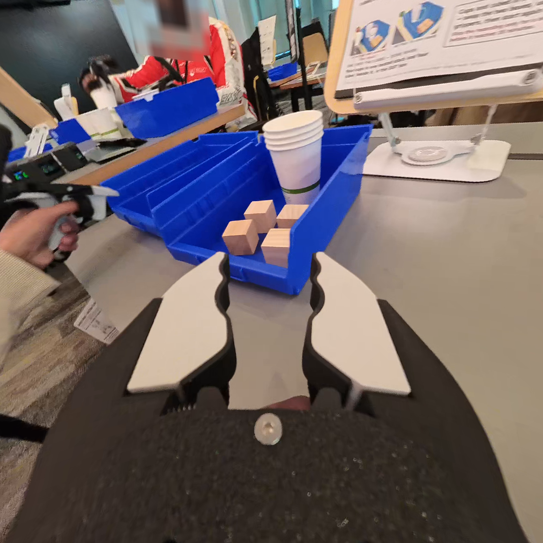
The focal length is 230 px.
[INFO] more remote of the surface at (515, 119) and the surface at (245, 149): the surface at (515, 119)
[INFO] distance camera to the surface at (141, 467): 4.4 cm
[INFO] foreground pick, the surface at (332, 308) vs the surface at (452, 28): the surface at (332, 308)
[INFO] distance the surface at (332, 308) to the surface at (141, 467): 6.8 cm
